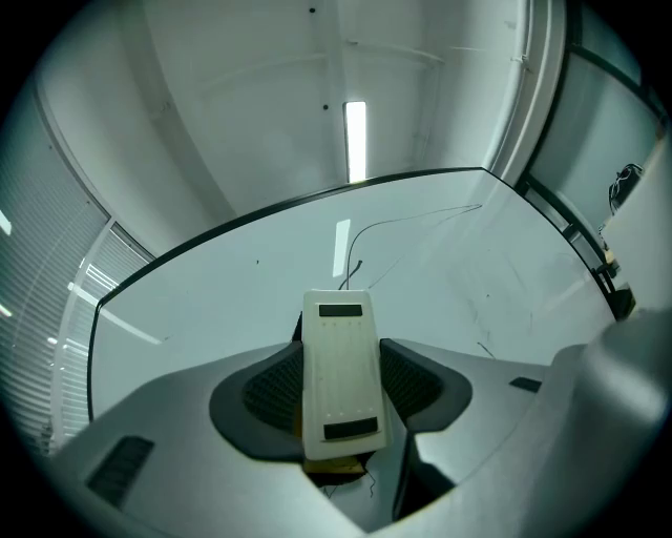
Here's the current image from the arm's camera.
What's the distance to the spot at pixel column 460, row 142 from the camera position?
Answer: 49.9 inches
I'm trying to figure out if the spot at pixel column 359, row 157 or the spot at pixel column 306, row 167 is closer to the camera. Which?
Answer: The spot at pixel column 359, row 157
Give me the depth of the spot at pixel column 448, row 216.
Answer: 8.5 inches
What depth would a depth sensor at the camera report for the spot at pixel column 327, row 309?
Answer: 3.8 inches
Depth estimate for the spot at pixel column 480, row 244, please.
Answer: 7.2 inches
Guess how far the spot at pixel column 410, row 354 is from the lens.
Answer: 2.7 inches
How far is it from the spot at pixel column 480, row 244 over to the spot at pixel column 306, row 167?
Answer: 71.0 inches
